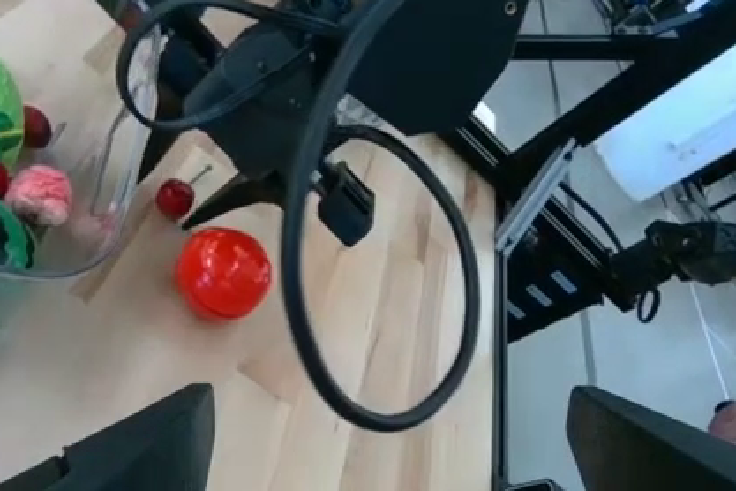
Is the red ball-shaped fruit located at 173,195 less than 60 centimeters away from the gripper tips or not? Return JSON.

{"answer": true}

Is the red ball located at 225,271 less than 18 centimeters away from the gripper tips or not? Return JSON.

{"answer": false}

